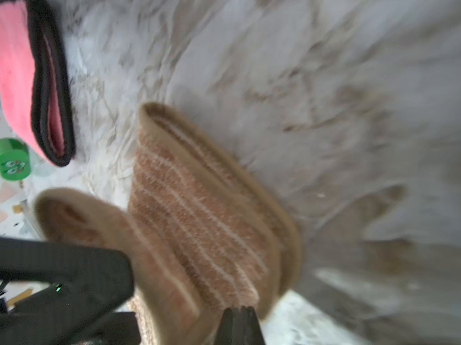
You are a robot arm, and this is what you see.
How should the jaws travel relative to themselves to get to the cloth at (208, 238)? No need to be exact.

16 mm left, 23 mm up and 21 mm forward to get there.

